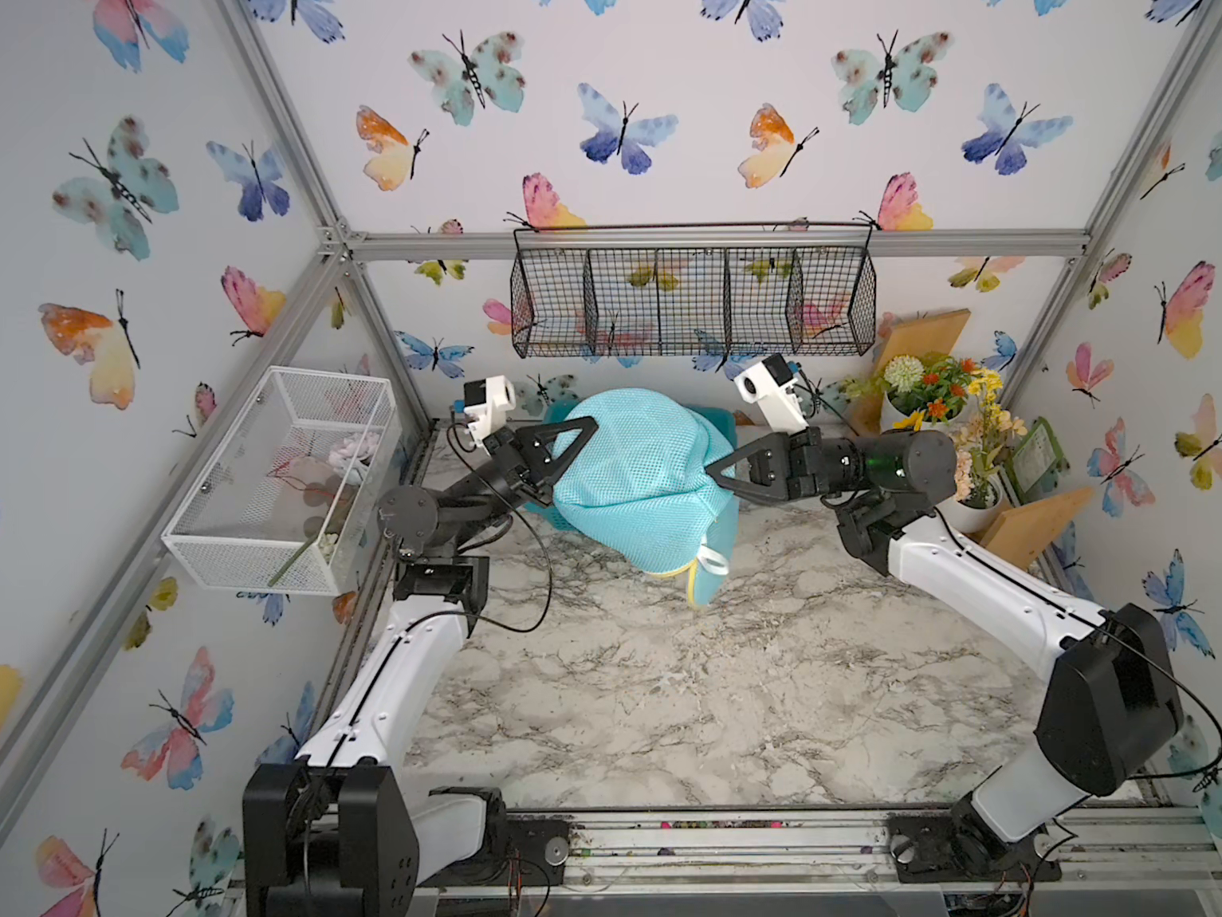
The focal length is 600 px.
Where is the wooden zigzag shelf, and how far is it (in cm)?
(935, 336), 99.9 cm
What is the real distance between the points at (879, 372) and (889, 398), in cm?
4.7
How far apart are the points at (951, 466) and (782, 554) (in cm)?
52.1
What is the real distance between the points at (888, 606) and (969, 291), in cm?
56.0
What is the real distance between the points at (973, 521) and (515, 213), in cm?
85.9
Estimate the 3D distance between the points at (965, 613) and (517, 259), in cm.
79.8
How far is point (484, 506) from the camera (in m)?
0.599
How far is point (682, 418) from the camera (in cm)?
60.7
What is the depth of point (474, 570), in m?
0.598
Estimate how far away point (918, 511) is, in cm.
55.3
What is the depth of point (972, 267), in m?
1.019
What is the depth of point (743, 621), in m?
0.959
